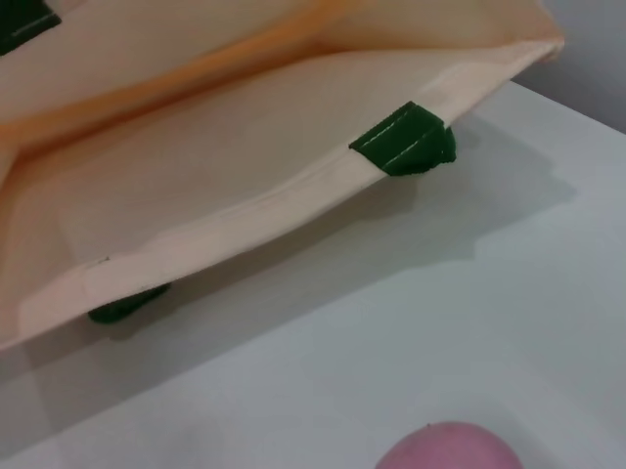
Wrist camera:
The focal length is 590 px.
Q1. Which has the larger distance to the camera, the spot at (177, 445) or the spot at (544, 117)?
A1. the spot at (544, 117)

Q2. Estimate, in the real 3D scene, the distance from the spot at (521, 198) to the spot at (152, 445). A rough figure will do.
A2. 210 mm

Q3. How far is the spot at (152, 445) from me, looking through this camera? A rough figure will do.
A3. 231 mm

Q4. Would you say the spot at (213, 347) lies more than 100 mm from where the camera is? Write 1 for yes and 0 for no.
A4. 1

